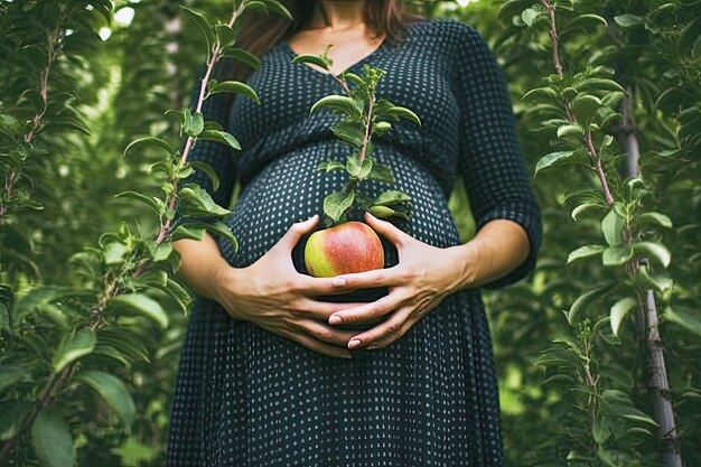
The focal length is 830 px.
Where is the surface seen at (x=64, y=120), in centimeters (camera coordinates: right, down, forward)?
(-48, -19, 141)

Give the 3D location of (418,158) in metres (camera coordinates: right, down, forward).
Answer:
(0.12, -0.13, 1.49)

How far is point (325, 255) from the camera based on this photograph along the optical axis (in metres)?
1.20

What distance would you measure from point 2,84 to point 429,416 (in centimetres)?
99

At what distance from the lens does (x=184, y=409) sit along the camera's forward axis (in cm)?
150

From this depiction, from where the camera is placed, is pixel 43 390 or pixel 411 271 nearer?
pixel 43 390

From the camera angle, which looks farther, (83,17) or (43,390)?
(83,17)

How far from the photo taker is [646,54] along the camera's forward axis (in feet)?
5.15

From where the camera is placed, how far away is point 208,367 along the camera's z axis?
4.73 ft

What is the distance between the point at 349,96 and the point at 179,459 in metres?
0.72

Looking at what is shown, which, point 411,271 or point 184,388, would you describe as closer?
point 411,271

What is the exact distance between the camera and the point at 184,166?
114 cm

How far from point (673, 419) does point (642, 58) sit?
0.69 metres

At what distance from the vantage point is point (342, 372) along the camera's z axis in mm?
1282

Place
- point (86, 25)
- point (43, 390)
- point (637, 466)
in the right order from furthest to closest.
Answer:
point (86, 25) > point (637, 466) > point (43, 390)

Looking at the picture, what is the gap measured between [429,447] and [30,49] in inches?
35.7

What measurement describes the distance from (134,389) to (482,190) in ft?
3.58

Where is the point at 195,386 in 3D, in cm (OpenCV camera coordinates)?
(-28, 28, 150)

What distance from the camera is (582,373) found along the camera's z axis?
1.30 meters

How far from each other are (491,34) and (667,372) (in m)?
1.15

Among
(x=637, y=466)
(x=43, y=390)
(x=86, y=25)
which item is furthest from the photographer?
(x=86, y=25)

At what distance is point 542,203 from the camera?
2.27 meters

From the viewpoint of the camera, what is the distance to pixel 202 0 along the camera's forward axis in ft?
8.28
